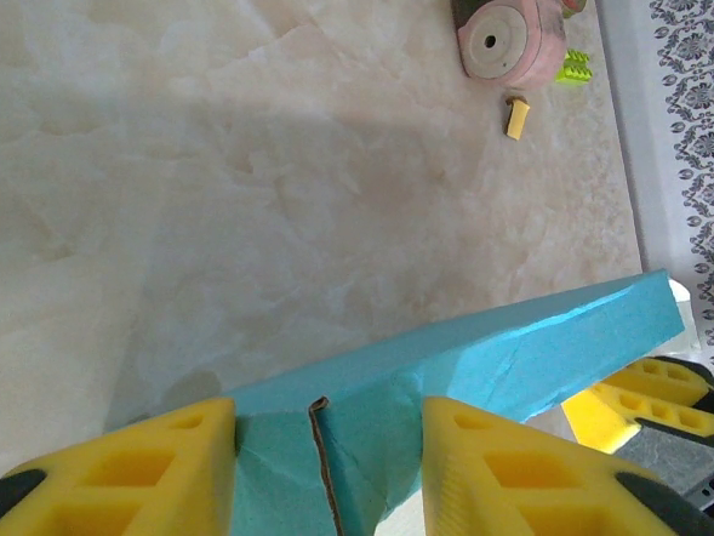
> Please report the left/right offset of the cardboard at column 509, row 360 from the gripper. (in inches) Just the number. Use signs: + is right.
1.8
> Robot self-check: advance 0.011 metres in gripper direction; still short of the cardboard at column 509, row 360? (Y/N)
Y.
